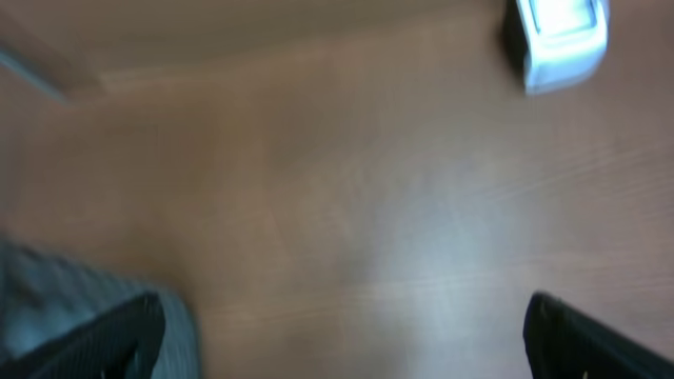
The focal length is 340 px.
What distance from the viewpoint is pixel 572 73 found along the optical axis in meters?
0.434

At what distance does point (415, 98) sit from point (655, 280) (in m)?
0.339

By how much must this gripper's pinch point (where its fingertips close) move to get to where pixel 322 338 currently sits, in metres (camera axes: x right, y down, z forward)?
(-0.017, 0.133, 0.289)

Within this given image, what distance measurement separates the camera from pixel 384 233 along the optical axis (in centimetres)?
41.5

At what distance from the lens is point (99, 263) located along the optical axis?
0.452 m

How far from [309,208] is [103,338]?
0.368 meters

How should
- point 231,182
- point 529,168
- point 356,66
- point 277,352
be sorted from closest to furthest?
point 277,352
point 529,168
point 231,182
point 356,66

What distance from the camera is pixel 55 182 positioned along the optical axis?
50.5cm

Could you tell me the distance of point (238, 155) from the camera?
0.478 m

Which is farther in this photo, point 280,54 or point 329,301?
point 280,54

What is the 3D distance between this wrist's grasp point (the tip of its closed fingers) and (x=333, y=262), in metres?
0.321

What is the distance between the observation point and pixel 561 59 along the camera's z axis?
40.7 centimetres

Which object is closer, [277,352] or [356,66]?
[277,352]

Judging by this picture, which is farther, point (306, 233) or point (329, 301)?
point (306, 233)

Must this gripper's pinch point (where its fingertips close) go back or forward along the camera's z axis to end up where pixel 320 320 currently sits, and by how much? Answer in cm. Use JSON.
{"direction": "forward", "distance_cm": 29.6}

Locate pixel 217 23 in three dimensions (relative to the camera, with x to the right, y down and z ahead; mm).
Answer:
(-188, -259, 527)

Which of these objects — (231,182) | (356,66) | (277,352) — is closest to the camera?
(277,352)

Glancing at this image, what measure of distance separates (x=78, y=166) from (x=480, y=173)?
57.4 centimetres

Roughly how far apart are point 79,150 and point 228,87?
0.812 feet

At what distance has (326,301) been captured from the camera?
1.304 ft

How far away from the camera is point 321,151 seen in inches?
18.25

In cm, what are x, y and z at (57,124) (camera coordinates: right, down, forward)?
(-45.1, -10.6, 54.3)

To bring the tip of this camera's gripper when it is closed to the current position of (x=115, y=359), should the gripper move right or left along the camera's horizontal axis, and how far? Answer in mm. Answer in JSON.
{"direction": "left", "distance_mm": 49}

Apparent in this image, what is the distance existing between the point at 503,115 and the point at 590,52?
4.54 inches

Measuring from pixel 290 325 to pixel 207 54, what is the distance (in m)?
0.441

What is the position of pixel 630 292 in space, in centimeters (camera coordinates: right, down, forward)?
(30.9, 10.8, 35.9)

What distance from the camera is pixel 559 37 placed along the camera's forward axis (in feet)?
1.310
